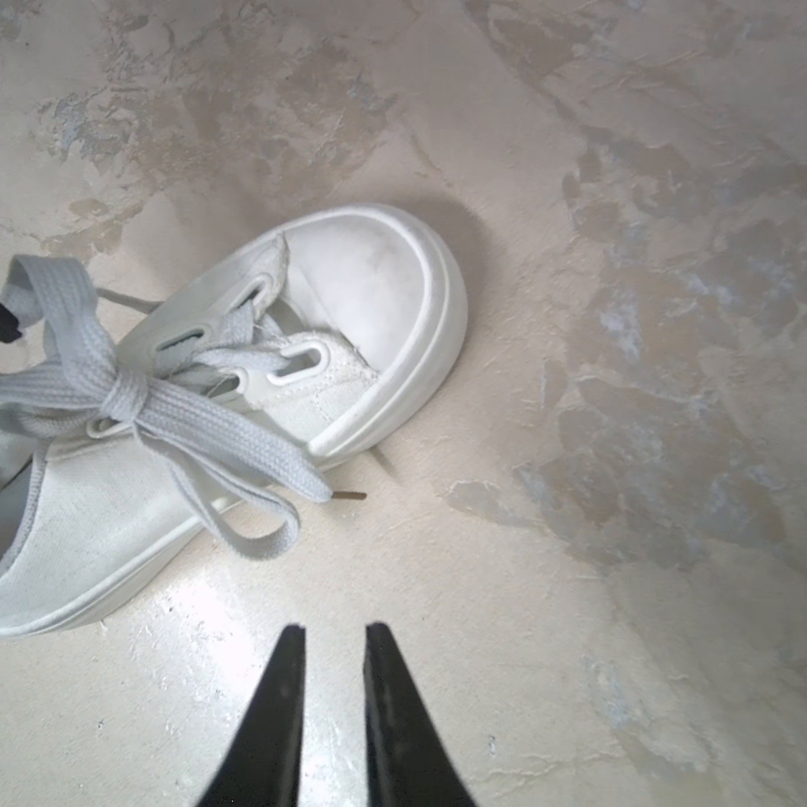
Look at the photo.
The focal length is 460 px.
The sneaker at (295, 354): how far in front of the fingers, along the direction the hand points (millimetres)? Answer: Roughly 93 millimetres.
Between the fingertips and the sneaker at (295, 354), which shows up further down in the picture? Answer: The fingertips.
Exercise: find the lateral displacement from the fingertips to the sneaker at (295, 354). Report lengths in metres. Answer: 0.013 metres to the left.
